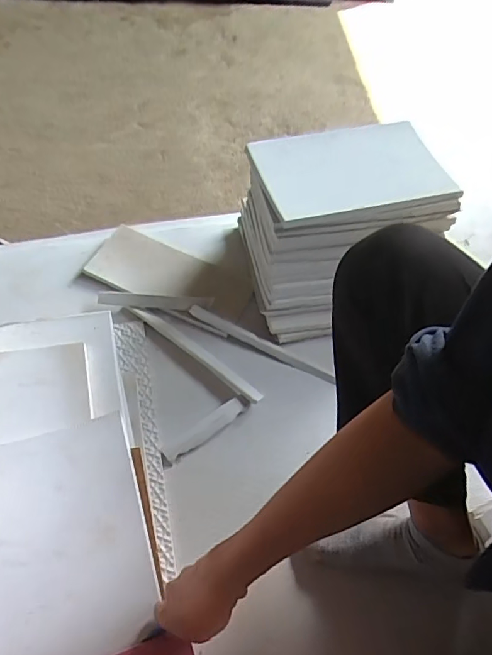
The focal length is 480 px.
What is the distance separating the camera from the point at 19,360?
2.046 ft

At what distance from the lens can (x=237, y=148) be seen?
1.149m

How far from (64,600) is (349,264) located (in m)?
0.430

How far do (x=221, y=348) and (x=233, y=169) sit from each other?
1.814 feet

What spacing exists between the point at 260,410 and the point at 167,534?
0.651 feet

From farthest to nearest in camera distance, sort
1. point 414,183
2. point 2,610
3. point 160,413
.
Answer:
point 414,183
point 160,413
point 2,610

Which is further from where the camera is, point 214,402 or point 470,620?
point 214,402

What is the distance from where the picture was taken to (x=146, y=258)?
31.66 inches

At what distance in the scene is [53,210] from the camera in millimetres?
989

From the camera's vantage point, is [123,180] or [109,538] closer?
[109,538]

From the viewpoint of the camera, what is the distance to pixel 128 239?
81.8 centimetres

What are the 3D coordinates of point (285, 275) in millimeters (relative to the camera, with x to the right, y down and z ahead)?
(57, -74, 688)

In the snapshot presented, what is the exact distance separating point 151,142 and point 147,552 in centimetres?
92.5

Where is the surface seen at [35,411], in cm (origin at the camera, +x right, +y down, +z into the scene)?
(-25.2, 10.0, 57.8)

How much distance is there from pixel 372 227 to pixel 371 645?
0.503 m

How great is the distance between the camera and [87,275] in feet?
2.571

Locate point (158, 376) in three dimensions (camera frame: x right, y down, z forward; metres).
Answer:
(-0.126, 0.071, 0.693)

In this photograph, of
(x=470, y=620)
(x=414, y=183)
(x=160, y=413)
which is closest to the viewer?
(x=470, y=620)

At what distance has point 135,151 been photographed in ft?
3.670

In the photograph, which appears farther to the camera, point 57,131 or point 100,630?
point 57,131

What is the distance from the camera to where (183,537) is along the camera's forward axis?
577mm

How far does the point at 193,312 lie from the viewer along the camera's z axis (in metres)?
0.748

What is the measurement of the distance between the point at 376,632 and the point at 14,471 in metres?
0.433
